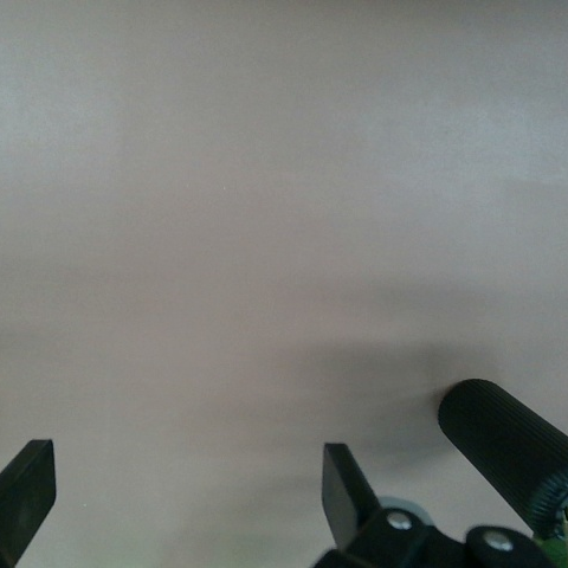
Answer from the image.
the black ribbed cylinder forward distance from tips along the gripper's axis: 26.0 centimeters.
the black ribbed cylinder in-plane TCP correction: 31.9 centimeters right / 14.8 centimeters down.
